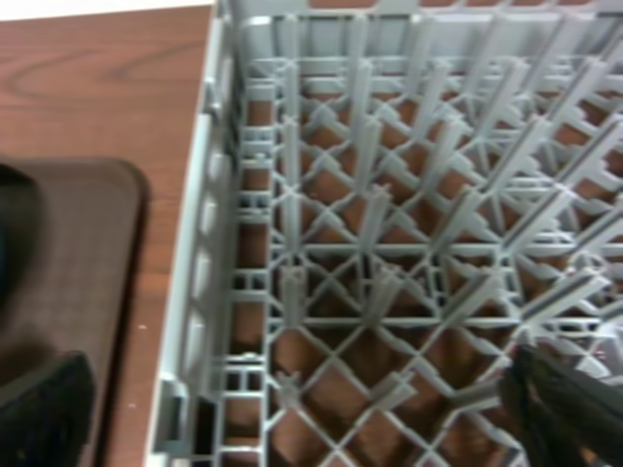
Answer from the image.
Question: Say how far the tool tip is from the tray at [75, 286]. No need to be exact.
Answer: The distance separating the tray at [75, 286] from the fingertips is 269 mm.

